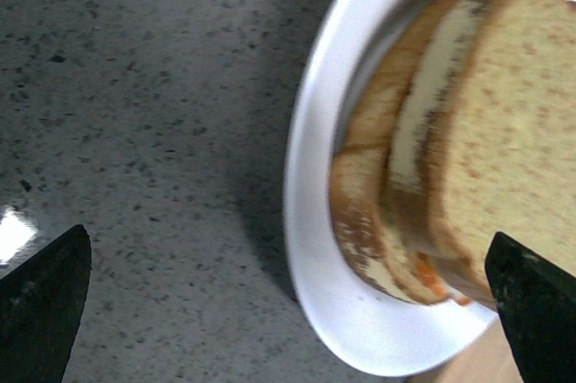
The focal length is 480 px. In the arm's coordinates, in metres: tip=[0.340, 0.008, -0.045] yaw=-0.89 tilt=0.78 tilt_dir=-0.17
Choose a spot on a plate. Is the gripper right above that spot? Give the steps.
Plate: pixel (381, 334)
Spot straight below the gripper: (158, 220)
Error right in the image: about 0.088 m
Error up in the image: about -0.051 m
Image right, in the arm's axes = (cos(yaw), sin(yaw)) = (cos(-0.89), sin(-0.89)) = (0.629, -0.777)
Image up, in the arm's axes = (-sin(yaw), cos(yaw)) = (0.777, 0.629)
Move = error right * image right + error up * image up = 0.088 * (0.629, -0.777) + (-0.051) * (0.777, 0.629) = (0.016, -0.100) m
Goal = tip + move = (0.340, 0.008) + (0.016, -0.100) = (0.356, -0.092) m
Distance to move = sqrt(0.016^2 + (-0.100)^2) = 0.101 m
Lined up (within 0.02 m)? 0.101 >= 0.02, so no
